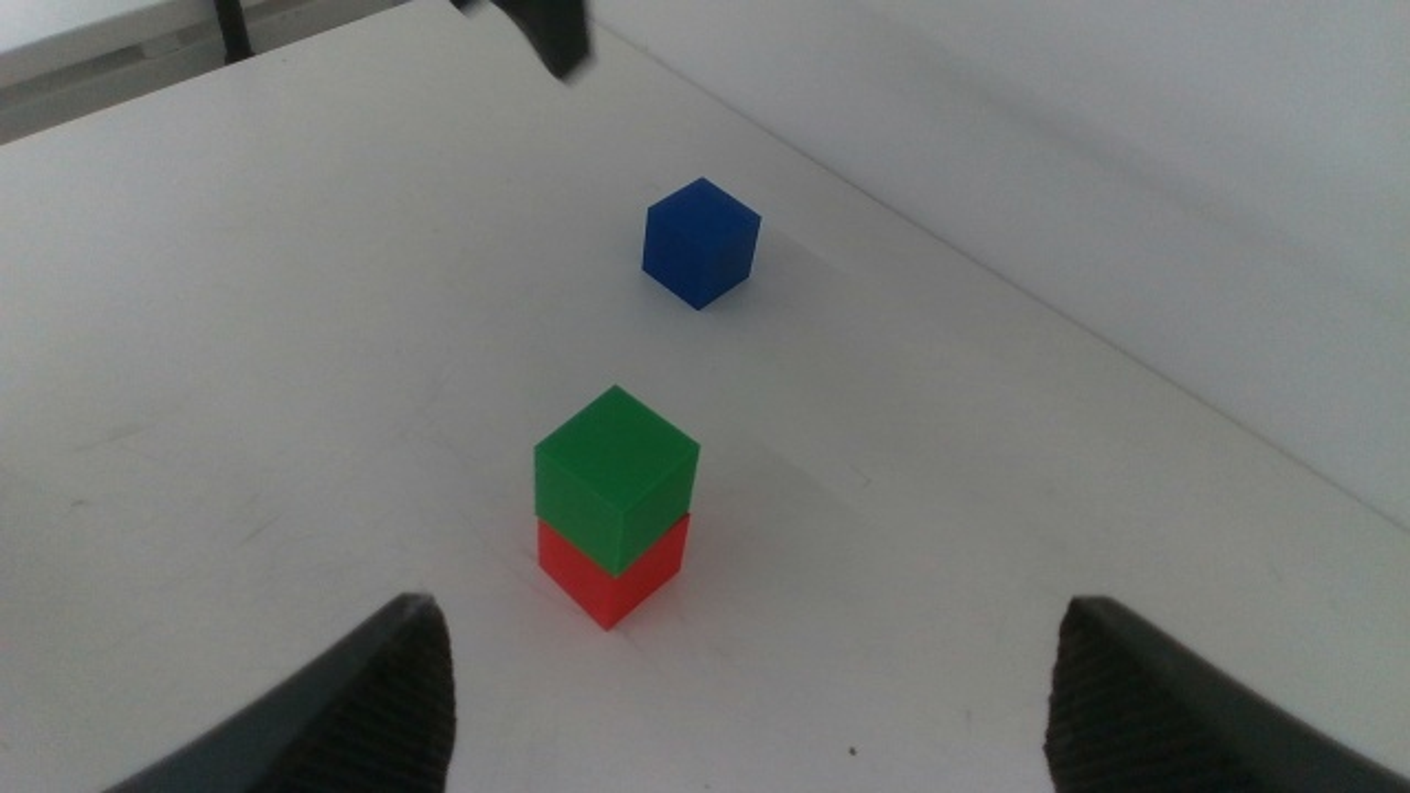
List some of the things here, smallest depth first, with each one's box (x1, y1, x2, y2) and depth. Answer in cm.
- green cube: [535, 385, 698, 577], 41.3 cm
- red cube: [538, 513, 690, 630], 46.3 cm
- blue cube: [643, 178, 760, 311], 59.1 cm

